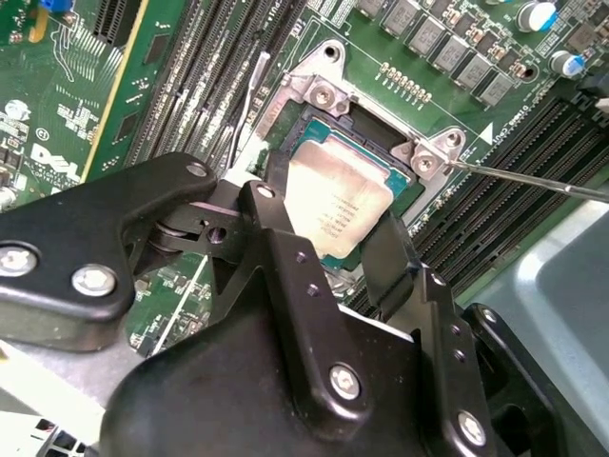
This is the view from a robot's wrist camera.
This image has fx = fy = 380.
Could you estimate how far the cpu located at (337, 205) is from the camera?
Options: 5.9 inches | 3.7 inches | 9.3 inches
5.9 inches
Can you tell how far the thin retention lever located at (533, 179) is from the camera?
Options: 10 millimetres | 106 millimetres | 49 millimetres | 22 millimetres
106 millimetres
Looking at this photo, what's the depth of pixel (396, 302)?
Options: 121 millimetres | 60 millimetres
121 millimetres
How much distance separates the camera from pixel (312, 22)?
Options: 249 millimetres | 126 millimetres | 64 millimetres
126 millimetres
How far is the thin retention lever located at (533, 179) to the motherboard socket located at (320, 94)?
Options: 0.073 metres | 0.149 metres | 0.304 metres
0.073 metres
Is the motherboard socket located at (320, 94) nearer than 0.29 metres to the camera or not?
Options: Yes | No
Yes
